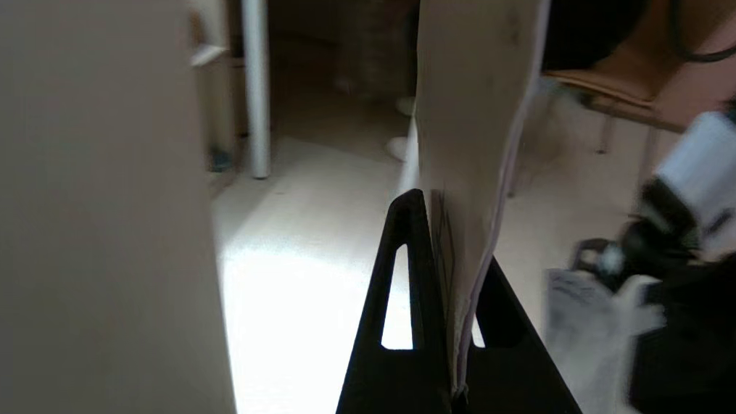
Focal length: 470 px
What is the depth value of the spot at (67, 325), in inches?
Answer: 16.8 inches.
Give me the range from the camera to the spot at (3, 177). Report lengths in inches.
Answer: 13.0 inches.
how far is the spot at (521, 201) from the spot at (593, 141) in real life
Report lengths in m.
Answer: 0.672 meters.
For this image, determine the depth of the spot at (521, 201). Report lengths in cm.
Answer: 165.0 centimeters.
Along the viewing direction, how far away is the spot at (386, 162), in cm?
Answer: 172.8 centimeters.
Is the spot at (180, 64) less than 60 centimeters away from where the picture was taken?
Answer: Yes.
